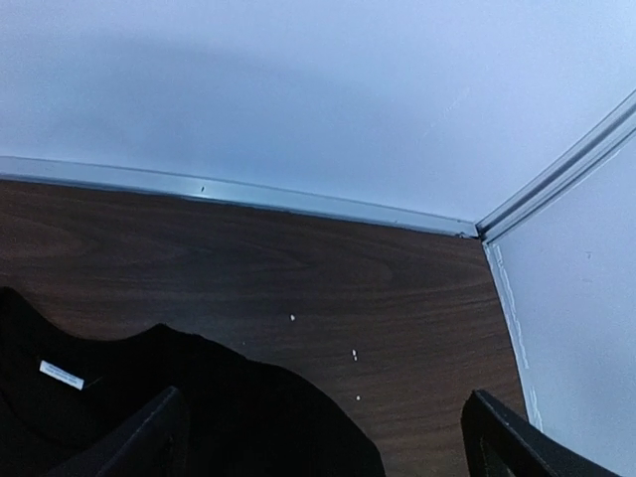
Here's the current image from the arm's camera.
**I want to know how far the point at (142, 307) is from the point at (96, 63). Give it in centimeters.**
17.6 centimeters

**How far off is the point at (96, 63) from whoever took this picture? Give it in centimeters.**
17.4 centimeters

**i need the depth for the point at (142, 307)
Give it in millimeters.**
211 millimeters

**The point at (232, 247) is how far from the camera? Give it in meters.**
0.264 meters

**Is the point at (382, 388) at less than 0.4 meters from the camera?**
yes

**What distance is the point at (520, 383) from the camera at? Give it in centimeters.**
31.9 centimeters

